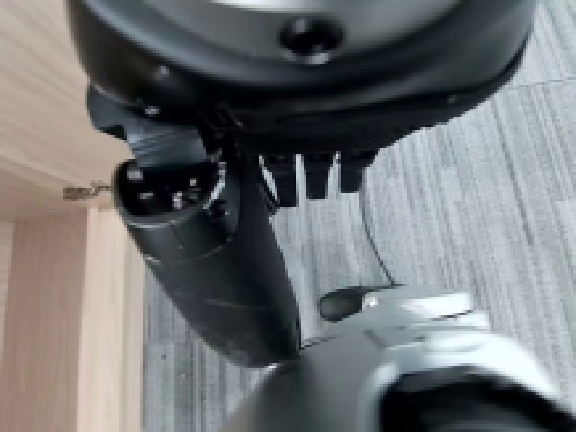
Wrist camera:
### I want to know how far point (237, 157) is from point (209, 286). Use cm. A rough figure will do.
3cm

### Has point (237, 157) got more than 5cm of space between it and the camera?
yep

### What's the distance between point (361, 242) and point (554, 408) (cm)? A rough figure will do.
49cm

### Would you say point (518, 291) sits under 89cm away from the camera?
yep

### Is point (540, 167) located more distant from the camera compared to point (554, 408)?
yep

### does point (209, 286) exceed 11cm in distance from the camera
nope

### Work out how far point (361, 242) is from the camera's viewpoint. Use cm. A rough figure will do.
58cm

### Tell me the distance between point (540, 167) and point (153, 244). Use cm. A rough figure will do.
71cm

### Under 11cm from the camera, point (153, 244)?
yep

